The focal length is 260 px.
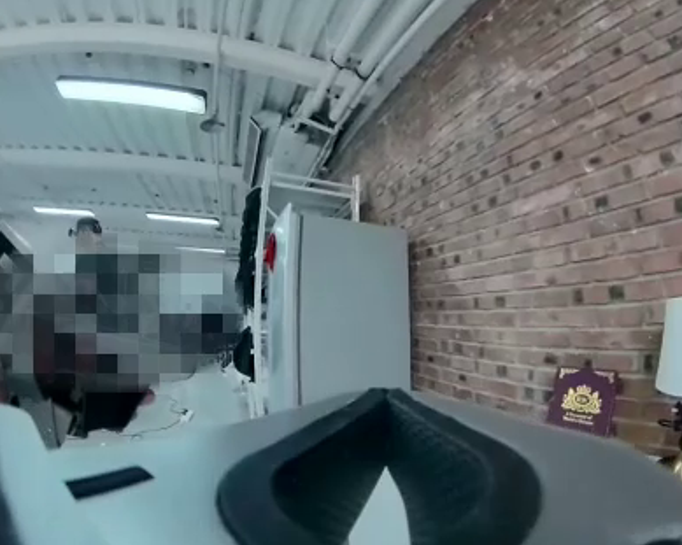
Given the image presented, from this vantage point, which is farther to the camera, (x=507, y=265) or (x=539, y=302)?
(x=507, y=265)

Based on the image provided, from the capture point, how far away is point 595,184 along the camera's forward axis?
0.470 m

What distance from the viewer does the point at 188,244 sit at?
16.240 feet

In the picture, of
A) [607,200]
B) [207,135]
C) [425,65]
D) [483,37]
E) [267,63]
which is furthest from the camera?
[207,135]

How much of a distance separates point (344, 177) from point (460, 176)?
1.391m

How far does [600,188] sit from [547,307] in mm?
361

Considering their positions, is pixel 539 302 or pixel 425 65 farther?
pixel 425 65

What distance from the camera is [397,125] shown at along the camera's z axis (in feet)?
4.681

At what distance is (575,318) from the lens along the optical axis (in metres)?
0.526

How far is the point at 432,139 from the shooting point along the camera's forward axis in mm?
1120

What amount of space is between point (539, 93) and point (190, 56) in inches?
80.89

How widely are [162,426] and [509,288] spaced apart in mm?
2979

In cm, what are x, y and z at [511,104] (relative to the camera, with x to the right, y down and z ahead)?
(57.9, -59.7, 70.0)

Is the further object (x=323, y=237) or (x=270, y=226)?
(x=270, y=226)

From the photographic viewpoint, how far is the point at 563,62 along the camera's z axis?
1.617 feet

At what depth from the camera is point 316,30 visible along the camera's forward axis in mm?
1402

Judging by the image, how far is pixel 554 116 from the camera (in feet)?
1.827

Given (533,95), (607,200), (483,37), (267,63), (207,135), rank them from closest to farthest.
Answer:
(607,200) → (533,95) → (483,37) → (267,63) → (207,135)

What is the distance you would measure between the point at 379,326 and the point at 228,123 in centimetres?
258.4

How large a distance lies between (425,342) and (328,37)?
79.33 inches

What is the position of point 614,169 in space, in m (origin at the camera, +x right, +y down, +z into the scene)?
(0.672, -0.259, 0.416)

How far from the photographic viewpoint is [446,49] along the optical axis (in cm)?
101.0

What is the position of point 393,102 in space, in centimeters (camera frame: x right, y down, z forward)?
(31.0, -109.5, 147.9)
